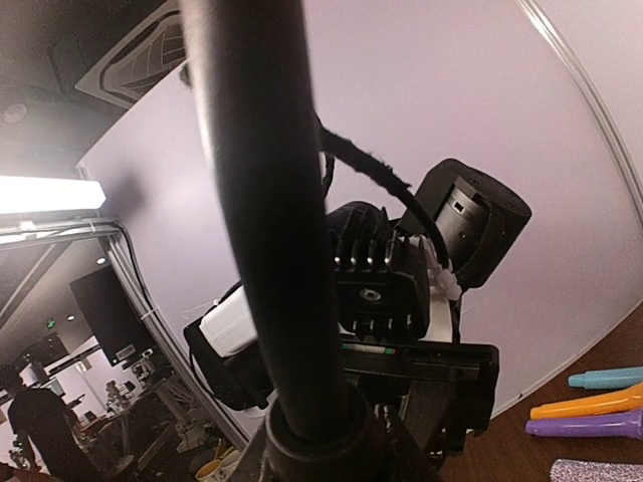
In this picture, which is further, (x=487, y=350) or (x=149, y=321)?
(x=149, y=321)

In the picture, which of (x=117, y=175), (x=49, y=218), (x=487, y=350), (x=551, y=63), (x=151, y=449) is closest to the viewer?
(x=487, y=350)

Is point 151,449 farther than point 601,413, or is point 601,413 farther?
point 151,449

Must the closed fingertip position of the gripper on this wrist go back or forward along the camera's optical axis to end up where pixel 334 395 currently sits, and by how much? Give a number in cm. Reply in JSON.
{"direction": "back", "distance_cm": 3.3}

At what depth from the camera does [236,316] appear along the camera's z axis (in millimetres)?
339

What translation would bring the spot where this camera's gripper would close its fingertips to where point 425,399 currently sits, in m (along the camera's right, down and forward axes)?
(0.040, 0.014, 0.038)

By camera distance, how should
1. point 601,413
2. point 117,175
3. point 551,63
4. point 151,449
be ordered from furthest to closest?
1. point 151,449
2. point 117,175
3. point 551,63
4. point 601,413

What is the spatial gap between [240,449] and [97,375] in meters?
4.055

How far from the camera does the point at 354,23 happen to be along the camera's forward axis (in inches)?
22.00

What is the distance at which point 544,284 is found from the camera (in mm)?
566

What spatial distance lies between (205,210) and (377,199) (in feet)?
1.053

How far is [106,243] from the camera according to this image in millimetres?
631

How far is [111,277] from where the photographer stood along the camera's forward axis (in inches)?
26.92

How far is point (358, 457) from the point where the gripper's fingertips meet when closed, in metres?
0.032

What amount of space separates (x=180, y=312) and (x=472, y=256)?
61.8cm

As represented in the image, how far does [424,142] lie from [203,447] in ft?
4.140

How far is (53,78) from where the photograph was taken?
1.551m

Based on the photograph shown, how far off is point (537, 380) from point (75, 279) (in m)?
1.042

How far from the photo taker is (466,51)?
0.543 metres

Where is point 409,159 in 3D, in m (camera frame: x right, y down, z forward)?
(0.145, -0.139, 0.575)

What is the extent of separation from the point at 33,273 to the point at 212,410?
3791mm

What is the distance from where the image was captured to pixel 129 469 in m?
2.039

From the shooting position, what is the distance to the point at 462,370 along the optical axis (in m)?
0.141

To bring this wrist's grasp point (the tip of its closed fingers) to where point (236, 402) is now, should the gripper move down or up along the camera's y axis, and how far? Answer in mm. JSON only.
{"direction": "down", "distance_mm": 146}

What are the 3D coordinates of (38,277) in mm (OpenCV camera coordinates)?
(-3299, 449, 2922)

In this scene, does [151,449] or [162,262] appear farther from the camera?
[151,449]

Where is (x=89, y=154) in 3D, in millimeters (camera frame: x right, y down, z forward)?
(-547, -195, 641)
